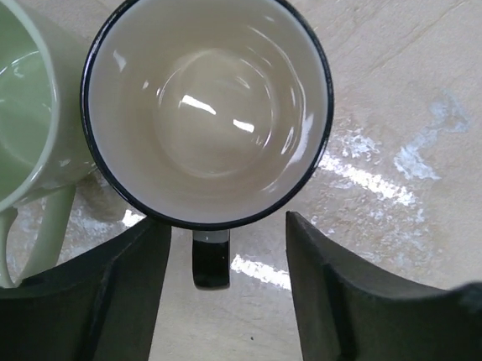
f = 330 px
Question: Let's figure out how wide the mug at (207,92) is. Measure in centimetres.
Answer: About 9.0 cm

